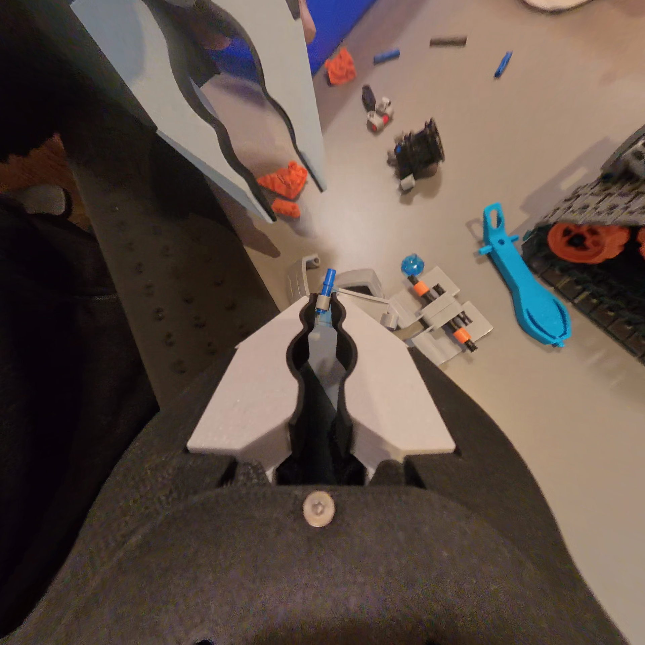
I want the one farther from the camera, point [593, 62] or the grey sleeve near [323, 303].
point [593, 62]
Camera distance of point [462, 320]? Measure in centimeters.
17.3 cm
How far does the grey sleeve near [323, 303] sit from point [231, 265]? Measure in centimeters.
9.3 cm
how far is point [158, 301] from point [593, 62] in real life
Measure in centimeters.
39.8 cm
